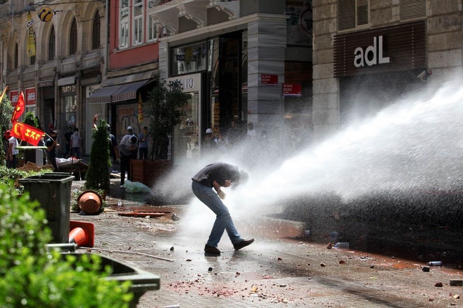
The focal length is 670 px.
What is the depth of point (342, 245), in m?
9.78
